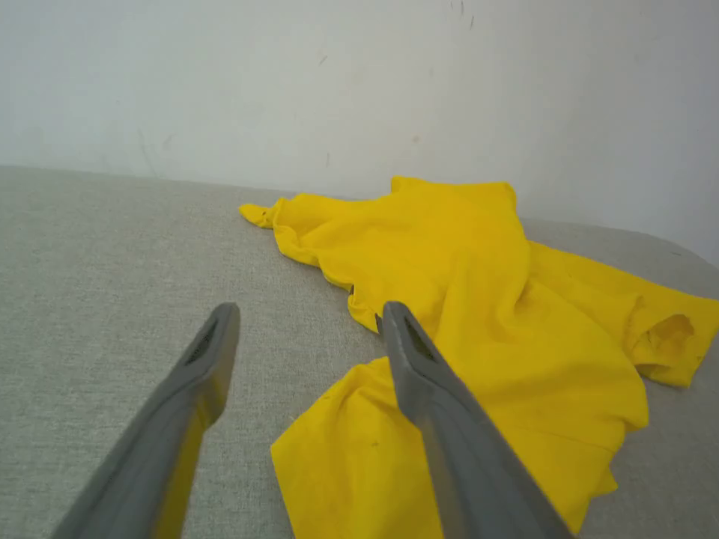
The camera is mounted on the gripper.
### Which of these is closer to the viewer: pixel column 610, row 436 or the garment at column 484, row 299?
Pixel column 610, row 436

### Which of these is closer to the viewer: pixel column 169, row 209 or pixel column 189, row 411?
Pixel column 189, row 411

### Which of these is closer to the viewer: pixel column 183, row 55 or pixel column 8, row 492?
Pixel column 8, row 492

### What depth would a depth sensor at the camera report for pixel column 172, row 107? (Unit: millimeters) Roughly is fine.
467 millimeters

### How far off is pixel column 253, row 51 from whoever took this picture? (Unit: millimeters) Roughly is fine.
445 millimeters

